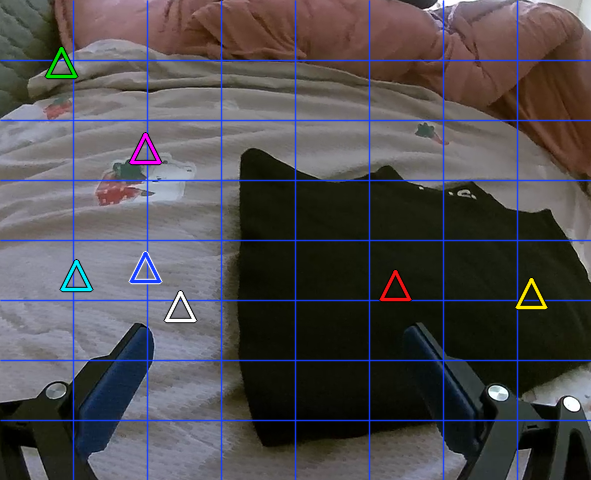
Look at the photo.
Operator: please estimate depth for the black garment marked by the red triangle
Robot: 19.4 centimetres
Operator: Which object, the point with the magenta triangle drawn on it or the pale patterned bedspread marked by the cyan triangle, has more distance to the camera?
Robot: the point with the magenta triangle drawn on it
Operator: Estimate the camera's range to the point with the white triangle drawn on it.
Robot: 17.7 centimetres
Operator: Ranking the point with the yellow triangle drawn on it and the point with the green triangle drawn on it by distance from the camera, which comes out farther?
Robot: the point with the green triangle drawn on it
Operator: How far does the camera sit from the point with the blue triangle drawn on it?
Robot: 19.2 centimetres
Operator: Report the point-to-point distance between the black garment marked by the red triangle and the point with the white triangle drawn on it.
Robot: 13.7 centimetres
